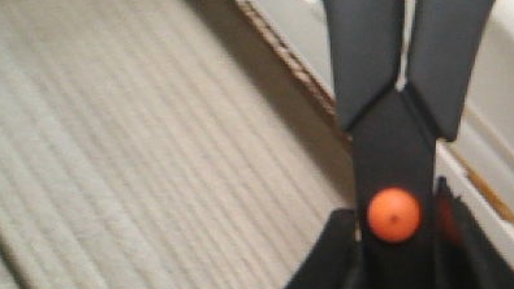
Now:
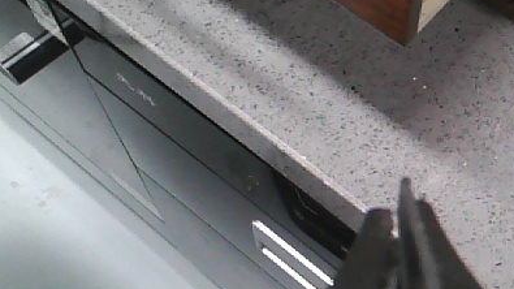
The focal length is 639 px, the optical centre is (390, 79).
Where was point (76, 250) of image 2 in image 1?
out of view
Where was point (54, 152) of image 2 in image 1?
out of view
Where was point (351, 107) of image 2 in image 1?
out of view
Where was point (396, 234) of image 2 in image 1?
on the gripper
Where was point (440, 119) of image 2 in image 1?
out of view
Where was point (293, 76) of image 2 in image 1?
out of view
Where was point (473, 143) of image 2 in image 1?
out of view
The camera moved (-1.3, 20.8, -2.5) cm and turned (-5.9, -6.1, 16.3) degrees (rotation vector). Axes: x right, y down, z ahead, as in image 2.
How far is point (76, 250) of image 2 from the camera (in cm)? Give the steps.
Match in image 1: out of view, so can't triangulate
Estimated depth: about 116.2 cm
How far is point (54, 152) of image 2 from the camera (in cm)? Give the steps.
Match in image 1: out of view, so can't triangulate
Estimated depth: about 125.5 cm
